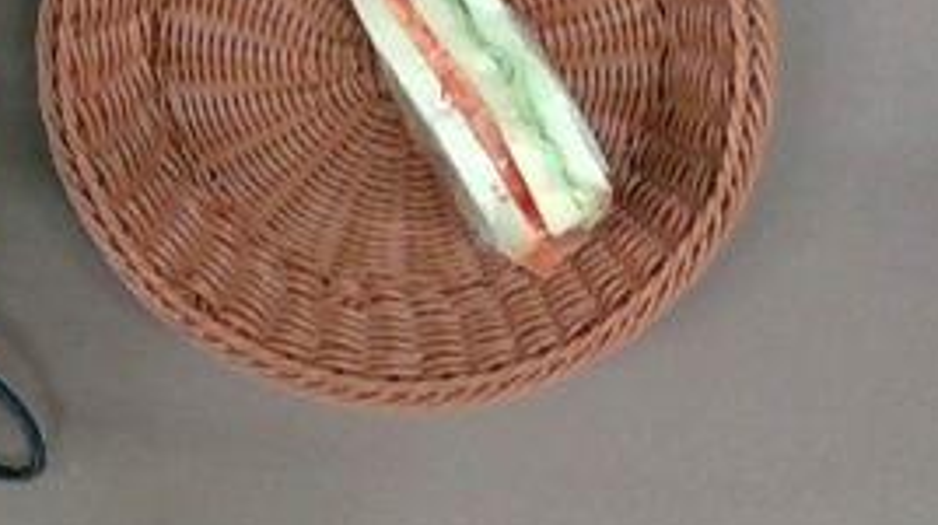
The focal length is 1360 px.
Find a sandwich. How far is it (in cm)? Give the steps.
Location: (488, 103)
Endpoints: (417, 128), (544, 53)
Span in pixels = √((544 − 417)² + (128 − 53)²) = 147 px
True span ≈ 5.4 cm
Distance = focal length × true span / span in pixels = 1360 × 5.4 / 147 = 50.0 cm
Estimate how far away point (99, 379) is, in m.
0.661
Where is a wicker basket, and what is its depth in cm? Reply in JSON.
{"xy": [246, 173], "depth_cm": 60.7}
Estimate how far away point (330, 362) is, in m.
0.593
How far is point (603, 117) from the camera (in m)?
0.583
